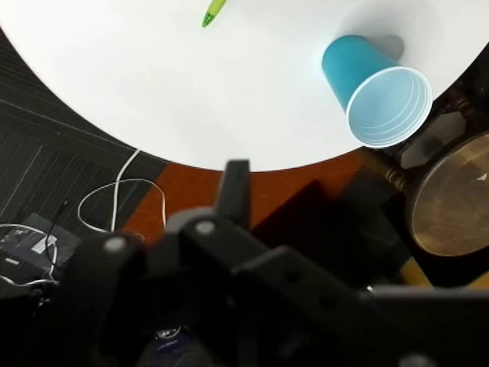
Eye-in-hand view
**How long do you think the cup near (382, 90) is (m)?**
Looks like 0.128 m.

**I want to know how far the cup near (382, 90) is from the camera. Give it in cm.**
It's 56.2 cm away.

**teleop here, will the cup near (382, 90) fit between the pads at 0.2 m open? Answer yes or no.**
Yes

